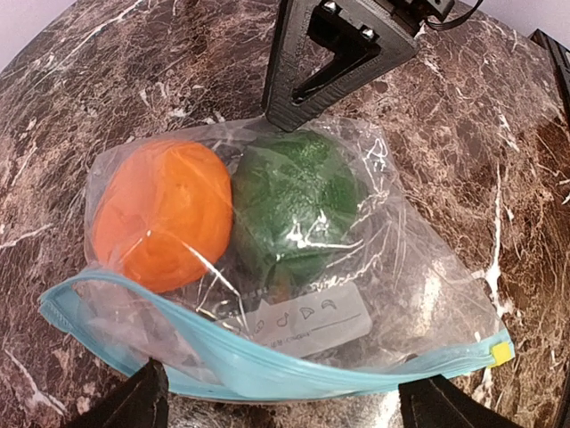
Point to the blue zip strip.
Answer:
(267, 370)

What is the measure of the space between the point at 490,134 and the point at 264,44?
0.225m

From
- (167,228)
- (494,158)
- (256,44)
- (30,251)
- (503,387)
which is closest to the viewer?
(167,228)

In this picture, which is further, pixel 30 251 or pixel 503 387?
pixel 30 251

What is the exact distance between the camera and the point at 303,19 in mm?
115

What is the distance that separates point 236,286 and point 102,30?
34.1cm

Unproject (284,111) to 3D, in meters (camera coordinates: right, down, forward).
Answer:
(0.003, -0.050, 0.143)

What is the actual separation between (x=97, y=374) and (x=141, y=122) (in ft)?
0.614

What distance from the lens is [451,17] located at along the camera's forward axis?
300 millimetres

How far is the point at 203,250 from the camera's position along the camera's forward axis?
0.131 m

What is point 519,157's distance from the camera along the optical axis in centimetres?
21.7

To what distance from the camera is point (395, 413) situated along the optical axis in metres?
0.147

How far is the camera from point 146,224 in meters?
0.123

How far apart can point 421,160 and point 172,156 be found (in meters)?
0.176

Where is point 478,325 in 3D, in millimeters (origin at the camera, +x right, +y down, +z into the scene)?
(135, 74, 165)

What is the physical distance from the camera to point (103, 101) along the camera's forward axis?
0.759ft

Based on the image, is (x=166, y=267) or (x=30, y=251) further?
(x=30, y=251)

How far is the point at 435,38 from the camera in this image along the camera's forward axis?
275 millimetres
